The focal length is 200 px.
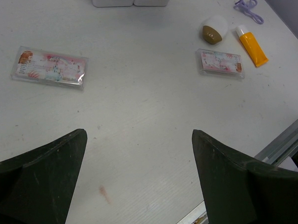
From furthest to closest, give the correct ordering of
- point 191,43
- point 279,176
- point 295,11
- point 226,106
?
point 295,11
point 191,43
point 226,106
point 279,176

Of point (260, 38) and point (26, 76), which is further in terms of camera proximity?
point (260, 38)

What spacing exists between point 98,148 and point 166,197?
5.60 inches

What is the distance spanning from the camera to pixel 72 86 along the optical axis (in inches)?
13.34

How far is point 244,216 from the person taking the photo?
7.3cm

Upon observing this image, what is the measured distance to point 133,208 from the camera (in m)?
0.309

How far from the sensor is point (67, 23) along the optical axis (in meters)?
0.387

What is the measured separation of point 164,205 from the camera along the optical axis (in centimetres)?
32.4

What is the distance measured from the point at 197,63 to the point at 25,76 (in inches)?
13.68

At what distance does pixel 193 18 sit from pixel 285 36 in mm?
303

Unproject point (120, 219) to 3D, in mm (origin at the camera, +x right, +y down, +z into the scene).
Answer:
(-44, 166, 298)

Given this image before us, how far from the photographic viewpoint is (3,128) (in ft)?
0.960

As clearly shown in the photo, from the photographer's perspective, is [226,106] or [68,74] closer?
[68,74]

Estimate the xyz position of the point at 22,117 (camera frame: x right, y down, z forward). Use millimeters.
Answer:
(-203, 8, 306)

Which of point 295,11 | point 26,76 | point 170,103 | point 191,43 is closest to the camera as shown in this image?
point 26,76

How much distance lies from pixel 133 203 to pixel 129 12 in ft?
1.305

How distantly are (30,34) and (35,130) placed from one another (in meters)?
0.186

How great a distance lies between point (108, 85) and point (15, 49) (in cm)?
17.5

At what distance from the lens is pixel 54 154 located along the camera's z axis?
0.324 ft

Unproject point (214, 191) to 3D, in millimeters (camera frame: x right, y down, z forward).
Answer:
(34, 41, 102)

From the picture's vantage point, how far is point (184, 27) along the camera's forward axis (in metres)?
0.476

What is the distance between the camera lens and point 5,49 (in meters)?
0.334

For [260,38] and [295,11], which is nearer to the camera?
[260,38]
